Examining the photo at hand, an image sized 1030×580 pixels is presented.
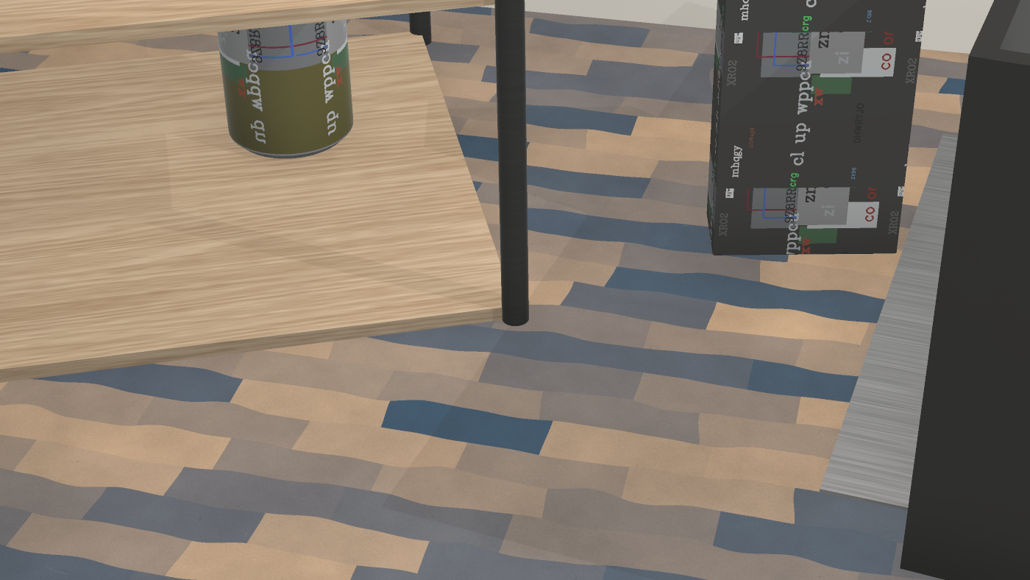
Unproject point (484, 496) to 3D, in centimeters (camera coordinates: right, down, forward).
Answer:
(-1.2, 8.4, 76.2)

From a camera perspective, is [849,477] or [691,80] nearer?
[849,477]

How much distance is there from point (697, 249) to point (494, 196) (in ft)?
0.366

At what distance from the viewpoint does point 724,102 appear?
0.859m

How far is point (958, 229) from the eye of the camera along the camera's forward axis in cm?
63.5

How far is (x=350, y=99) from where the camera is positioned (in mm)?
986

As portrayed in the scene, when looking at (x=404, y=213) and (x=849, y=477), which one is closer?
(x=849, y=477)

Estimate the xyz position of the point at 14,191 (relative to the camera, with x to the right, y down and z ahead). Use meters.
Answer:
(-0.254, -0.050, 0.953)

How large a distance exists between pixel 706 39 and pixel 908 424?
369mm

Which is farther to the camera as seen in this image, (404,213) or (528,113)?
(528,113)

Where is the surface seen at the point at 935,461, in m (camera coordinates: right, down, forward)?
(0.154, 0.063, 0.690)

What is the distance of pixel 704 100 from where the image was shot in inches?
40.79

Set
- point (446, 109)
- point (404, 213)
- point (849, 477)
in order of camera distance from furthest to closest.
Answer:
1. point (446, 109)
2. point (404, 213)
3. point (849, 477)

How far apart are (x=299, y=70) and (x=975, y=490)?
0.420 m

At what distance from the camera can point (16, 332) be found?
85.1 cm

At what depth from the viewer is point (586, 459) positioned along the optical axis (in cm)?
78.1

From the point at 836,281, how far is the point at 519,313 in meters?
0.154

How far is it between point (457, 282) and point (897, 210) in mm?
211

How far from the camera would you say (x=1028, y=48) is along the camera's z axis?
692 millimetres

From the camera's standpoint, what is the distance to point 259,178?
0.960 m

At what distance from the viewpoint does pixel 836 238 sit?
2.954 ft

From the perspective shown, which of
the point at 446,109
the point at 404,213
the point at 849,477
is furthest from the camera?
the point at 446,109

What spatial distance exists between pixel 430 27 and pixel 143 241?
0.848ft
